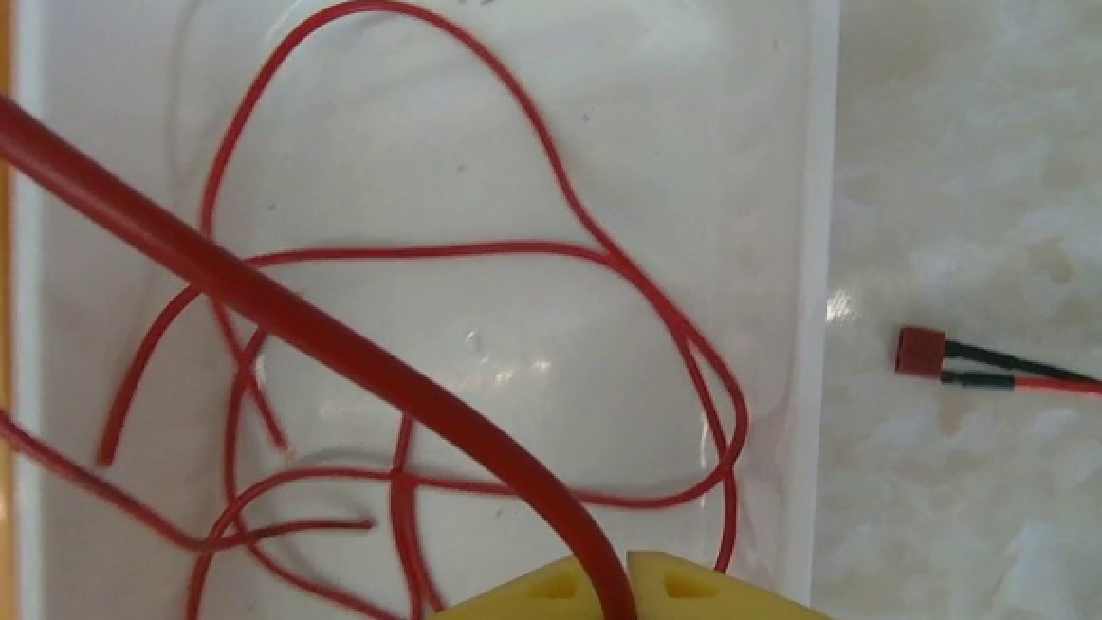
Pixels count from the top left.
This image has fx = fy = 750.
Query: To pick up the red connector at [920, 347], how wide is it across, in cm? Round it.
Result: 1
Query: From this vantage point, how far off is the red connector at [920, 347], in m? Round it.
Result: 0.20
